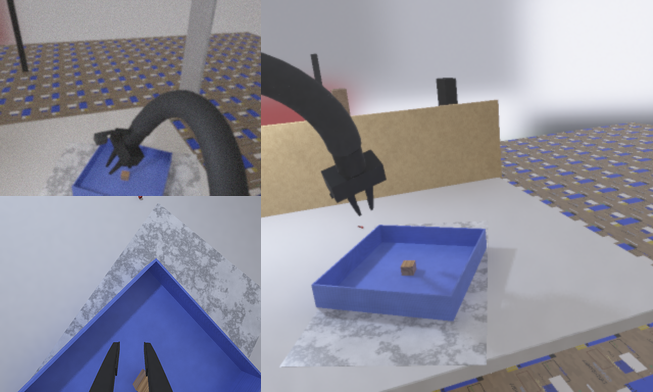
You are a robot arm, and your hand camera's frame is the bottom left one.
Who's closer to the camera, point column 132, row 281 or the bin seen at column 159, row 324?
point column 132, row 281
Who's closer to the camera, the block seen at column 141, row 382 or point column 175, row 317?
block seen at column 141, row 382
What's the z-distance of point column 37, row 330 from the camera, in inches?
11.1
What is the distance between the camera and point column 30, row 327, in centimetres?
28.0
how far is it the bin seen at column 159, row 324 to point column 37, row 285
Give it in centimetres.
22.7
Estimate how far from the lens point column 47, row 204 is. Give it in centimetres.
30.3
